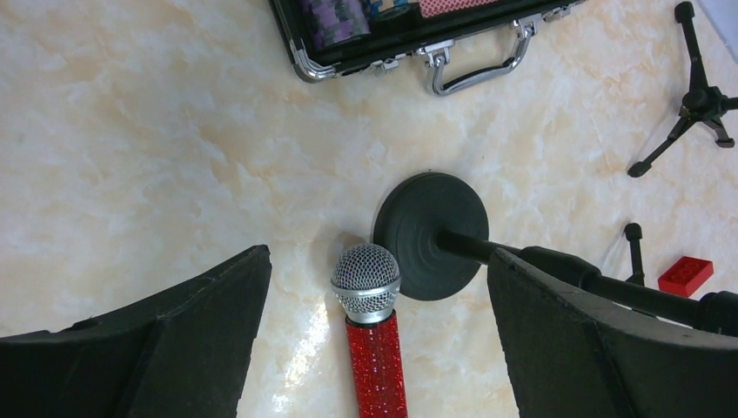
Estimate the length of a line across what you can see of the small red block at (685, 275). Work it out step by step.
Physical size ≈ 3.9 cm
Edge pixels: (675, 264), (697, 288)
Size in the image = √((697 − 675)² + (288 − 264)²) = 33 px
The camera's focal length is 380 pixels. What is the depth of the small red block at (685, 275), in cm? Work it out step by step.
Distance = focal length × physical size ÷ size in the image = 380 × 3.9 ÷ 33 = 44.9 cm
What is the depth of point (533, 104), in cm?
36.5
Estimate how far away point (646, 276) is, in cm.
47.7
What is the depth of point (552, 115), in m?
0.38
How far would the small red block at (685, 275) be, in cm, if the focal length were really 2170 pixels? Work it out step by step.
Distance = focal length × physical size ÷ size in the image = 2170 × 3.9 ÷ 33 = 256.5 cm
